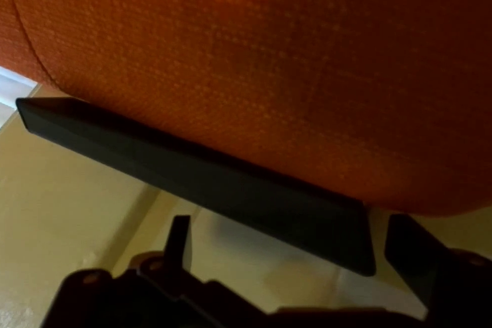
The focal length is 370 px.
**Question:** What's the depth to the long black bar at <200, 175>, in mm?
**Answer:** 157 mm.

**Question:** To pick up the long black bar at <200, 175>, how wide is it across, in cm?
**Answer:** 2.5 cm.

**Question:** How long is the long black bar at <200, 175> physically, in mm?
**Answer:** 170 mm.

